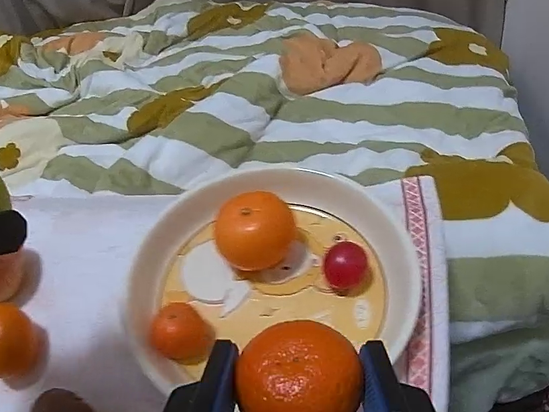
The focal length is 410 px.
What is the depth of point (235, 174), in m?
0.320
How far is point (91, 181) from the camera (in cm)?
65.3
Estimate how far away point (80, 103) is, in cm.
82.5
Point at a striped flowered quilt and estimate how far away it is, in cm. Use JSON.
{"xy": [227, 110], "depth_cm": 67.8}
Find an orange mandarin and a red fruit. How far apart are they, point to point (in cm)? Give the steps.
Orange mandarin: pixel (299, 381), depth ≈ 10.0 cm
Red fruit: pixel (347, 265), depth ≈ 27.0 cm
Offset across the image ≈ 4.2 cm
Depth offset = 27.0 − 10.0 = 17.0 cm
Total distance = √(offset across the image² + depth offset²) = √(4.2² + 17.0²) = 17.5 cm
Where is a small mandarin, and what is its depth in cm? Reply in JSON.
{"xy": [180, 330], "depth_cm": 24.1}
